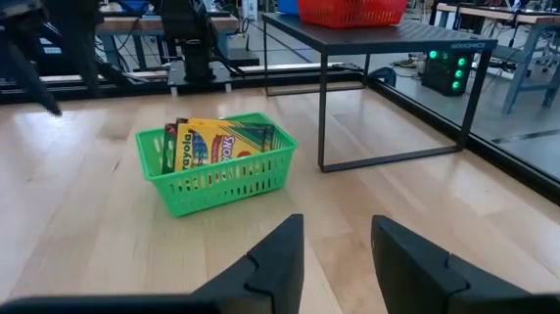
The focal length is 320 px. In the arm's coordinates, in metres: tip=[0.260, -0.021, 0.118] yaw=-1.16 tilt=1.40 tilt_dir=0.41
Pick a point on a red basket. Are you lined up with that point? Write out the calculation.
Red basket: pixel (336, 14)
Where the gripper would land if lowered vertically: below the image
Gap right in the image ≈ 0.021 m
Gap up in the image ≈ 0.380 m
Image right, in the arm's axes = (cos(yaw), sin(yaw)) = (cos(-1.16), sin(-1.16)) = (0.399, -0.917)
Image up, in the arm's axes = (-sin(yaw), cos(yaw)) = (0.917, 0.399)
Move = gap right × image right + gap up × image up = 0.021 × (0.399, -0.917) + 0.380 × (0.917, 0.399) = (0.357, 0.132) m
Goal = tip + move = (0.260, -0.021) + (0.357, 0.132) = (0.617, 0.111) m
Distance to move = √(0.357² + 0.132²) = 0.381 m
Lined up (within 0.02 m)? 0.381 ≥ 0.02, so no
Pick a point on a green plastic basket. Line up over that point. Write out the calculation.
Green plastic basket: pixel (197, 189)
Where the gripper would land if lowered vertically: below the image
Gap right in the image ≈ -0.122 m
Gap up in the image ≈ 0.179 m
Image right, in the arm's axes = (cos(yaw), sin(yaw)) = (cos(-1.16), sin(-1.16)) = (0.399, -0.917)
Image up, in the arm's axes = (-sin(yaw), cos(yaw)) = (0.917, 0.399)
Move = gap right × image right + gap up × image up = -0.122 × (0.399, -0.917) + 0.179 × (0.917, 0.399) = (0.115, 0.183) m
Goal = tip + move = (0.260, -0.021) + (0.115, 0.183) = (0.375, 0.162) m
Distance to move = √(0.115² + 0.183²) = 0.216 m
Lined up before moving (within 0.02 m)? 0.216 ≥ 0.02, so no
